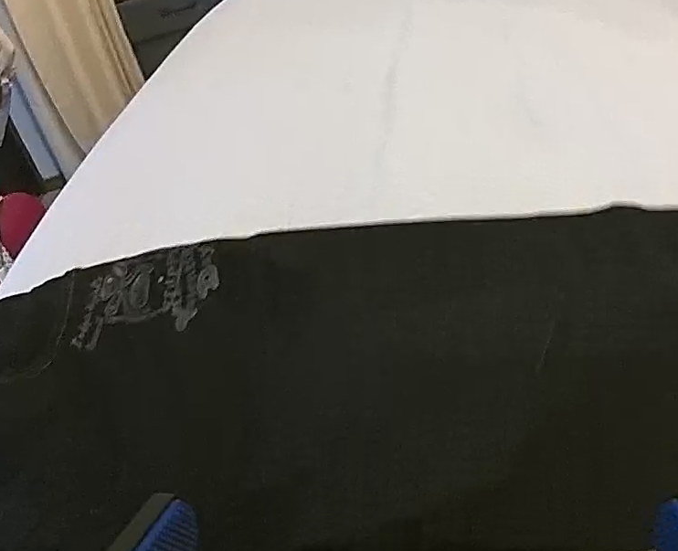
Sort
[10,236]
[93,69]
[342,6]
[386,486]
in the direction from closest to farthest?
1. [386,486]
2. [342,6]
3. [10,236]
4. [93,69]

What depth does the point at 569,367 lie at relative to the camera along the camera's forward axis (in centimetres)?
25.9

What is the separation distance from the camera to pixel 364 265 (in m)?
0.338

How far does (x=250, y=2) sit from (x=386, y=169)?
2.032ft

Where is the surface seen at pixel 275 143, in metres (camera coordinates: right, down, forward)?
(-0.057, -0.116, 0.485)

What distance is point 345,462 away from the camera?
24.6 cm

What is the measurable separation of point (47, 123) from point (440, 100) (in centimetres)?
135.4

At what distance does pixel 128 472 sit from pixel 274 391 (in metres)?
0.091

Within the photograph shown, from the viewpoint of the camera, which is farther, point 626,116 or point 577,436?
point 626,116

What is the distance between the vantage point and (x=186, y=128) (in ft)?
1.812

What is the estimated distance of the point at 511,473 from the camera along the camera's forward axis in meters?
0.225

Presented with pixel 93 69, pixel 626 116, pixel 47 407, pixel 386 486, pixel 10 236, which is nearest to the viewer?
pixel 386 486

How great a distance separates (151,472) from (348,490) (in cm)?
10.7

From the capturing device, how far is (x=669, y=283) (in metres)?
0.284

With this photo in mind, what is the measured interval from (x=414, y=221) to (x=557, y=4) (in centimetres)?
49.2

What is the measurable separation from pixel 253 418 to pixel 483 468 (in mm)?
117

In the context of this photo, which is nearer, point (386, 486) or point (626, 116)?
point (386, 486)

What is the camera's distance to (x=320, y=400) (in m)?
0.276

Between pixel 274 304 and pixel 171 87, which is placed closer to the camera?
pixel 274 304

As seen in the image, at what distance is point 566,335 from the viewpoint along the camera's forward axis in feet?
0.896

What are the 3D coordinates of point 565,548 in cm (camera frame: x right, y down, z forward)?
(9.0, 11.1, 19.5)

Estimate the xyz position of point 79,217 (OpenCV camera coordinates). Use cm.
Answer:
(-24.2, -5.8, 48.2)

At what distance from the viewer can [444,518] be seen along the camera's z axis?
0.694 ft
